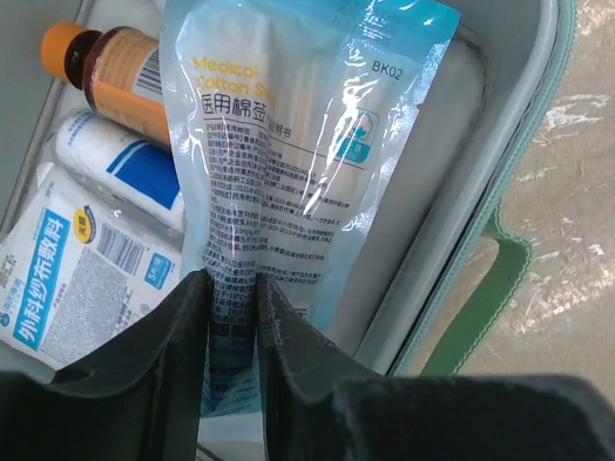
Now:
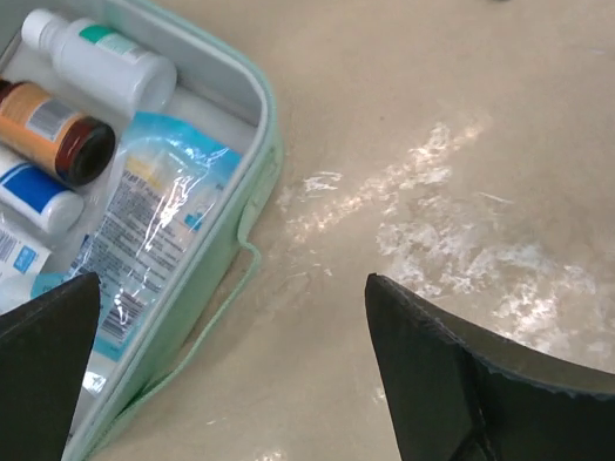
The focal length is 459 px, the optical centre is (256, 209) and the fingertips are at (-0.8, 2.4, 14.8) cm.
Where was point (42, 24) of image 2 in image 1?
out of view
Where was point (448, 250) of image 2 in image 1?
out of view
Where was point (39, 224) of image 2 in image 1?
[168, 222]
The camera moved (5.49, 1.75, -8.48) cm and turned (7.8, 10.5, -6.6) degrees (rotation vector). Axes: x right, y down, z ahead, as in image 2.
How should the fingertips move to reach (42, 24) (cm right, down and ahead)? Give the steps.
Same point in image 1: out of view, so can't triangulate
Depth ≈ 28.9 cm
Right of the camera ≈ -13.6 cm
Down from the camera ≈ -11.8 cm
Offset = (right, down, depth) - fingertips = (-13.6, -11.8, 28.9) - (-0.8, 2.4, 14.8) = (-12.8, -14.2, 14.1) cm
If I closed now, would that point be between the fingertips? no
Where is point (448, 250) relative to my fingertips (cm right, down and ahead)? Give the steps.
Same point in image 1: out of view, so can't triangulate
Depth ≈ 28.2 cm
Right of the camera = (x - centre x) * depth / focal length = (448 - 256) * 28.2 / 459 = 11.8 cm
Down from the camera = (y - centre y) * depth / focal length = (250 - 209) * 28.2 / 459 = 2.5 cm
Offset = (right, down, depth) - fingertips = (11.8, 2.5, 28.2) - (-0.8, 2.4, 14.8) = (12.6, 0.1, 13.4) cm
If I closed now, would that point be between the fingertips? no
